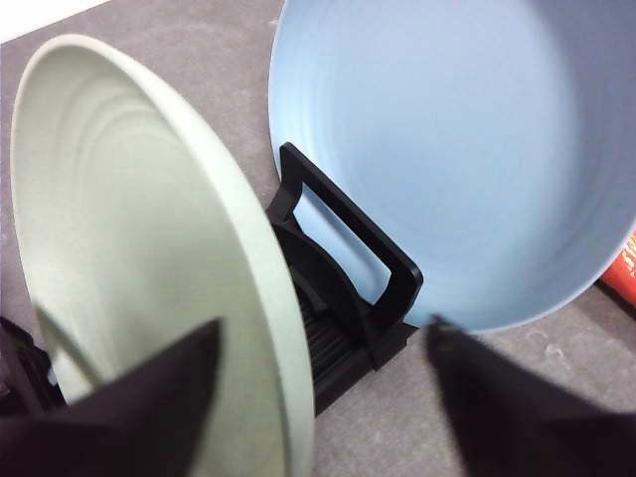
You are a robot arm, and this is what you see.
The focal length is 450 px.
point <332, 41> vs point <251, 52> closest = point <332, 41>
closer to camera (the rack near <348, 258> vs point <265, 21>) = the rack near <348, 258>
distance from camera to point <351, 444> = 9.8 inches
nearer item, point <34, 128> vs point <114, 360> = point <34, 128>
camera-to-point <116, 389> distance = 3.5 inches
